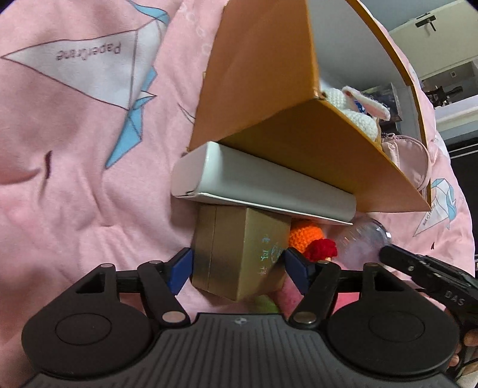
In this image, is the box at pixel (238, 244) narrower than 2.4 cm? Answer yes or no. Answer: no
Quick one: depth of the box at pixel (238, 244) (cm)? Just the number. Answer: 13.0
